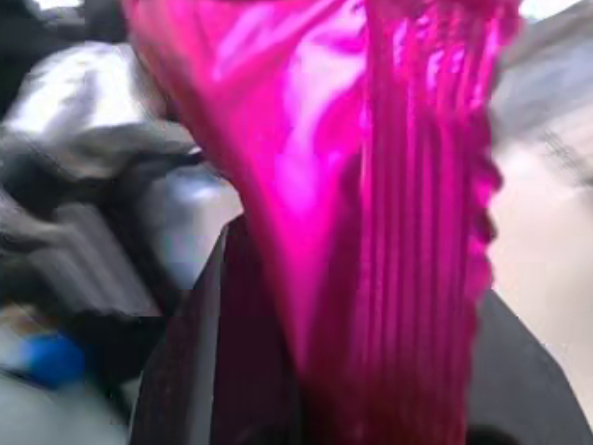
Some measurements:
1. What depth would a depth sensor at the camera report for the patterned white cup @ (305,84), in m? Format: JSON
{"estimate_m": null}
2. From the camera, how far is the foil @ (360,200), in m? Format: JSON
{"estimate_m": 0.058}
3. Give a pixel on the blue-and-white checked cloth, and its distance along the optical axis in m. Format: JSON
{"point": null, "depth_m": null}
